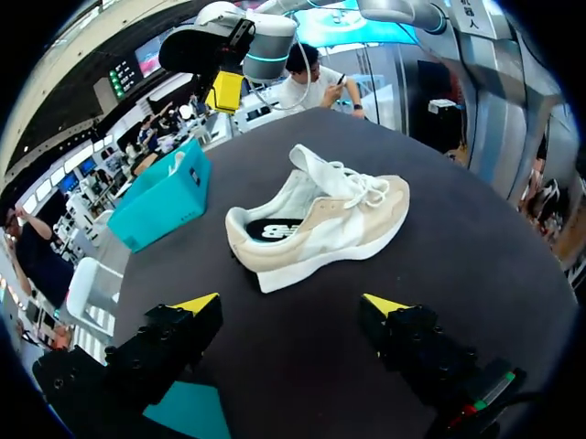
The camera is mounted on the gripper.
Would the spot at pixel (174,198) be more than 90 centimeters from the camera in this shot?
A: Yes
B: No
B
how much deeper in the frame is the spot at pixel (386,168) than the spot at pixel (327,262)
A: 6 centimeters
B: 13 centimeters
B
Camera distance of the spot at pixel (142,221)?
A: 42 centimeters
B: 22 centimeters
A
Compute the depth of the spot at pixel (212,132) in camera coordinates.
A: 686 centimeters
B: 1073 centimeters
C: 281 centimeters
D: 439 centimeters
C
Can you tell how far the spot at pixel (313,130) is from the camera?
A: 111 centimeters
B: 26 centimeters
C: 68 centimeters
D: 42 centimeters
C
